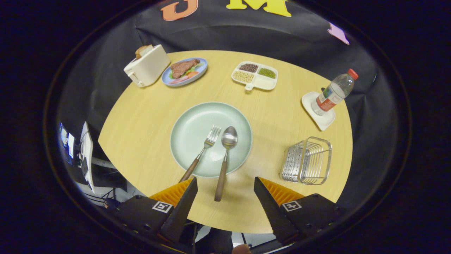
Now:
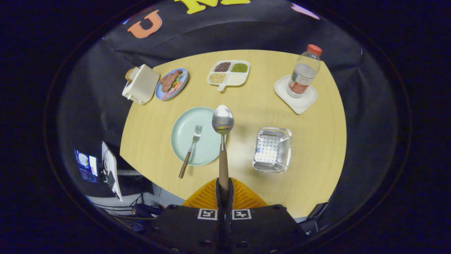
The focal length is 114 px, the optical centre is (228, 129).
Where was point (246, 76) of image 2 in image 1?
[275, 82]
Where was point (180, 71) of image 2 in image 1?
[198, 61]
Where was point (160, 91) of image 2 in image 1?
[167, 77]
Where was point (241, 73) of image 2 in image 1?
[270, 78]
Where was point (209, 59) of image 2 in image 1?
[231, 57]
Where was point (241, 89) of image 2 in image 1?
[269, 95]
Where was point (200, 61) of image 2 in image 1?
[222, 57]
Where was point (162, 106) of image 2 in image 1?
[167, 93]
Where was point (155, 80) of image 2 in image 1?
[164, 64]
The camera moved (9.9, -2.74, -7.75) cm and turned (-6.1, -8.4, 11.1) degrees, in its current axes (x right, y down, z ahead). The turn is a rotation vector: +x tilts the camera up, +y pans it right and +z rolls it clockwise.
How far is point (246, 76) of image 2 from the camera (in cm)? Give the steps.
Same point in image 1: (275, 82)
Lens distortion: too large to triangulate
Depth ≈ 36.6 cm
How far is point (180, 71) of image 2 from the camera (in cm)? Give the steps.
Same point in image 1: (198, 61)
Lens distortion: too large to triangulate
Depth ≈ 46.2 cm
